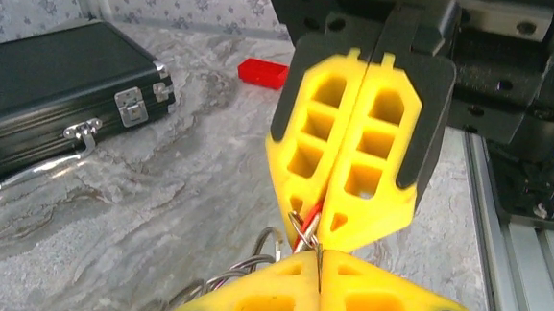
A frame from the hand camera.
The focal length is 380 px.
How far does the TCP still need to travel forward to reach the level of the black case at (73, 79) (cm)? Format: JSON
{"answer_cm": 30.3}
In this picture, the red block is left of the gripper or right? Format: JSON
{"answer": "left"}
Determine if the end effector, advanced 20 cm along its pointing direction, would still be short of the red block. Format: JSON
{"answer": true}
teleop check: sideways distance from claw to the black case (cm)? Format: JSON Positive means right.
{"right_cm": -25.3}
